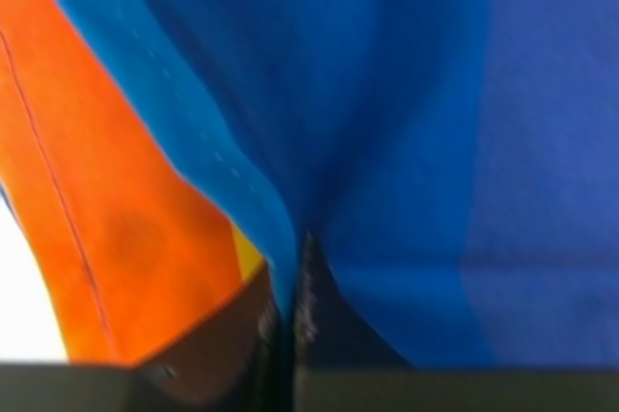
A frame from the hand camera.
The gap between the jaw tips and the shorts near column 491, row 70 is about 6 centimeters.
